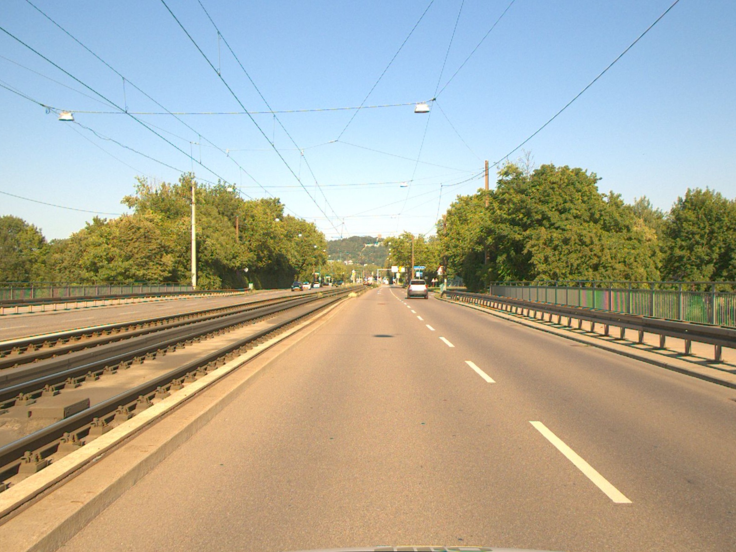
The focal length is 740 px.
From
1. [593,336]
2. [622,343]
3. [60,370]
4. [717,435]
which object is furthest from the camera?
[593,336]

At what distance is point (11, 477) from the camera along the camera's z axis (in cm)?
582

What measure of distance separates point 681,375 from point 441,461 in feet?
24.8

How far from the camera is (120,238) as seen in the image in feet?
255

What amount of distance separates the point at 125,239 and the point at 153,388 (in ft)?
232

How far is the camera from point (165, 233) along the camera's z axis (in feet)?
265

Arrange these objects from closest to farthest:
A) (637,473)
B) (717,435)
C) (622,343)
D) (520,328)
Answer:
(637,473), (717,435), (622,343), (520,328)

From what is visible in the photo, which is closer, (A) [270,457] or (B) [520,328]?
(A) [270,457]

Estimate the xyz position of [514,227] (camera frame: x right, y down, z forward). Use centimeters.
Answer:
(1165, -372, 5889)

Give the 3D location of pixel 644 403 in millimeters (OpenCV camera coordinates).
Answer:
(3527, 1544, 9356)

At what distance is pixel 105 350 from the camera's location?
1381 cm

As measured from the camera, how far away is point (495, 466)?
6203 mm

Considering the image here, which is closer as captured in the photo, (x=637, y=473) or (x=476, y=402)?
(x=637, y=473)

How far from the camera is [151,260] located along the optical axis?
76.7 metres

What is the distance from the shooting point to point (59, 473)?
543cm

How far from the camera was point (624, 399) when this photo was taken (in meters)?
9.66

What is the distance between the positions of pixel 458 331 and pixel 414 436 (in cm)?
1425

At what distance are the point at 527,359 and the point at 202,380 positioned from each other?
6797 mm

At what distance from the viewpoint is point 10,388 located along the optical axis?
33.4ft

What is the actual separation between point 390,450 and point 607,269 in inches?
1854

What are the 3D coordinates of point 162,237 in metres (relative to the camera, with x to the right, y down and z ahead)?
(-22.02, -3.94, 80.53)

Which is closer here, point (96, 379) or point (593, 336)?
point (96, 379)

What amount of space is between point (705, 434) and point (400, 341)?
10822 millimetres
